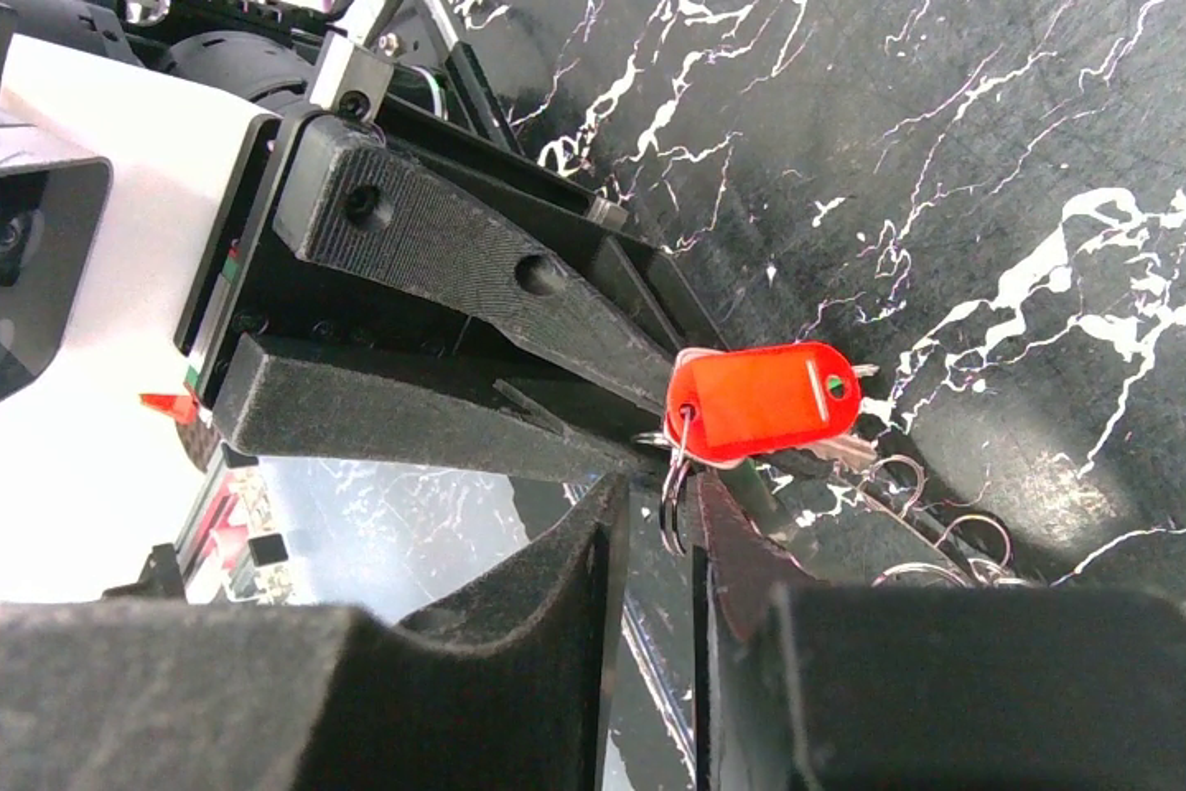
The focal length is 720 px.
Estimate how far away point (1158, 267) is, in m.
0.21
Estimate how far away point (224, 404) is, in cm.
12.9
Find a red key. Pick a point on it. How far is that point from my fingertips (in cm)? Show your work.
Where the fingertips would meet: pixel (653, 487), depth ≈ 14.9 cm
Red key: pixel (763, 399), depth ≈ 15.4 cm
Ahead = object depth − fingertip depth = 15.4 − 14.9 = 0.5 cm
Right of the fingertips ≈ 2.3 cm
Down from the fingertips ≈ -1.8 cm
Distance = √(ahead² + right² + down²) = √(0.5² + 2.3² + (-1.8)²) = 3.0 cm
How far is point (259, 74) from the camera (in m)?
0.18
